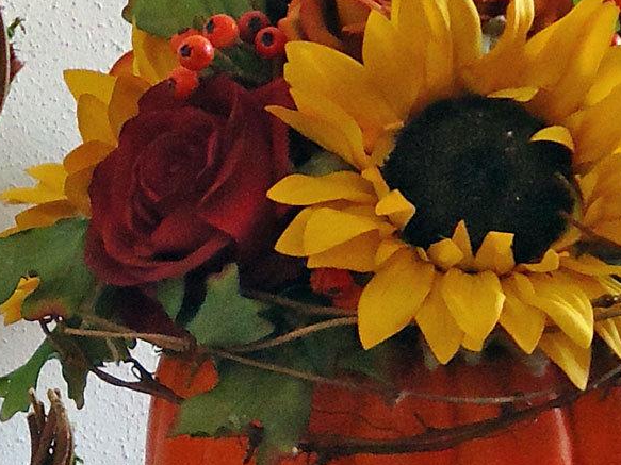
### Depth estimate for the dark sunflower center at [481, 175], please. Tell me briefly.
Approximately 685 mm.

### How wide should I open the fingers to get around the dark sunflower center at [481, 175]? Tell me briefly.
It measures about 65 mm.

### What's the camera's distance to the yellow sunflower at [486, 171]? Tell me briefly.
Around 685 mm.

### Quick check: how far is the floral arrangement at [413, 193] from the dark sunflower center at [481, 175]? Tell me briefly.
Straight line: 24 mm.

